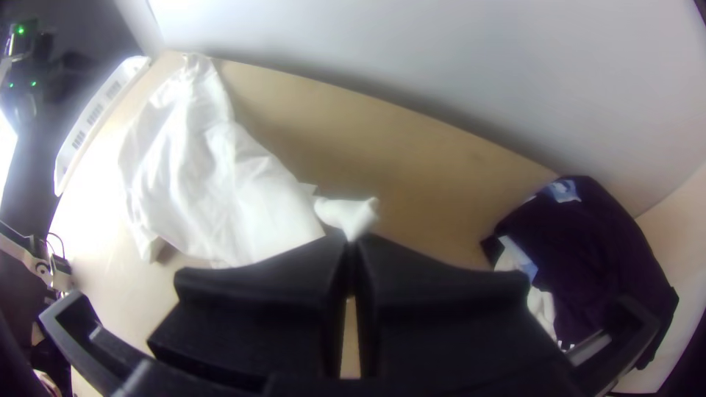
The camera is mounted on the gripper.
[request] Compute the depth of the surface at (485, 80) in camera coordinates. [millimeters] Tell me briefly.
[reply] Along the camera's viewing axis, the surface at (485, 80) is 378 millimeters out.
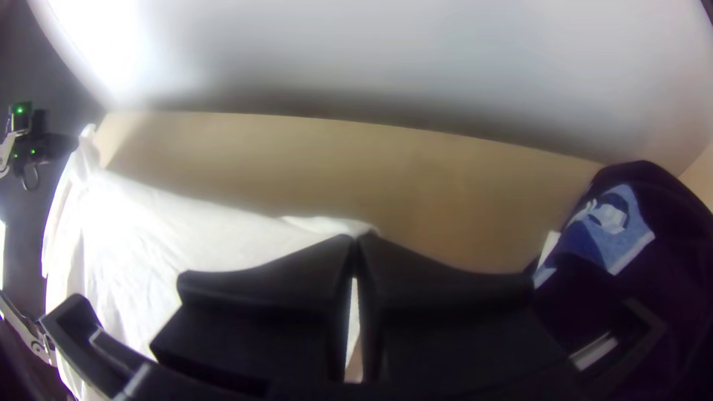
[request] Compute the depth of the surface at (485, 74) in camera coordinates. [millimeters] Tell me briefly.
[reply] Along the camera's viewing axis, the surface at (485, 74) is 260 millimeters out.
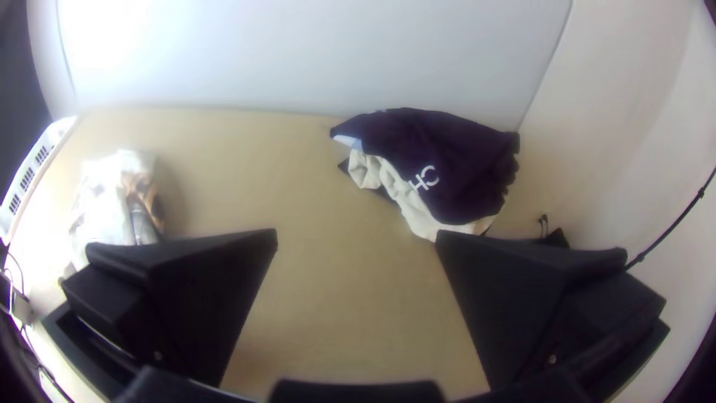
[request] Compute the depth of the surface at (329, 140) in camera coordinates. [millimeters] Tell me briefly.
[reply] Along the camera's viewing axis, the surface at (329, 140) is 532 millimeters out.
